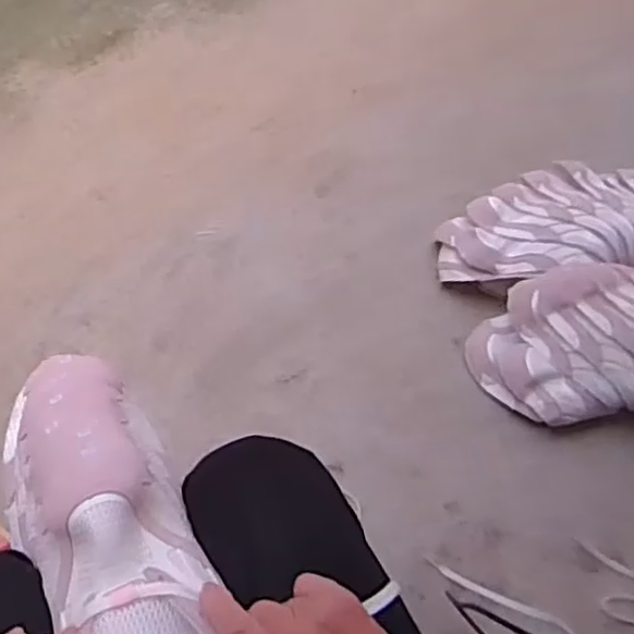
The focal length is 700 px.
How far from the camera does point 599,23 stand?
148.5cm

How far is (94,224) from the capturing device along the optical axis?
3.740ft

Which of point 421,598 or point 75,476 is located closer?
point 75,476

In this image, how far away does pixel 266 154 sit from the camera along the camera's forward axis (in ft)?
4.076

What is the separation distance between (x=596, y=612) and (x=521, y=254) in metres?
0.470

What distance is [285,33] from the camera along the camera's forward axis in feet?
4.649

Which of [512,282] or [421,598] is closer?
[421,598]

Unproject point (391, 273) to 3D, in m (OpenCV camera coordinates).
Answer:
(0.107, -0.072, 1.140)

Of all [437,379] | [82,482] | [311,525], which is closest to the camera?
[82,482]

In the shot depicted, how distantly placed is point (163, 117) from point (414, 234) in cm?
51.0

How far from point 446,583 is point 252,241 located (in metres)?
0.548

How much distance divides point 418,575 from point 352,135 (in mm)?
741

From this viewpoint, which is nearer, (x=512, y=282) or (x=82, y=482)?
(x=82, y=482)

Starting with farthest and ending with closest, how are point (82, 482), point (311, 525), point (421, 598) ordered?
point (421, 598) → point (311, 525) → point (82, 482)

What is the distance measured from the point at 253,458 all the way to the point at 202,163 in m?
0.797

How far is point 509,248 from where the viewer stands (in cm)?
111.9

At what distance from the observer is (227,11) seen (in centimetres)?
150.3

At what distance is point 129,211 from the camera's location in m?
1.158

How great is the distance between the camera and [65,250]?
1.102 meters

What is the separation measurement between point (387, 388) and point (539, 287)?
0.257m

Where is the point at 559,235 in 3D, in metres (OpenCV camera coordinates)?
(0.342, -0.125, 1.108)

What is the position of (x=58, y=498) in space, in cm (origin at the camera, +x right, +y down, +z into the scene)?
(-16.9, 11.7, 44.7)

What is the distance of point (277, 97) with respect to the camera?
1293 mm
